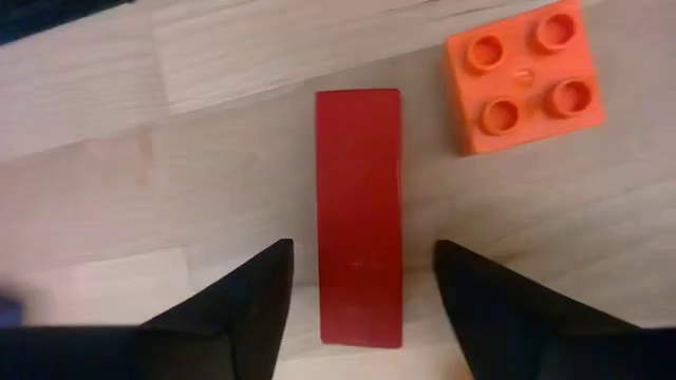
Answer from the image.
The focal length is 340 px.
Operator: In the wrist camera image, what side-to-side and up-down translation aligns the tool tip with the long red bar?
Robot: Translate 0.5 cm left and 2.0 cm up.
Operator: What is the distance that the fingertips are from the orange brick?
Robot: The fingertips are 6.5 cm from the orange brick.
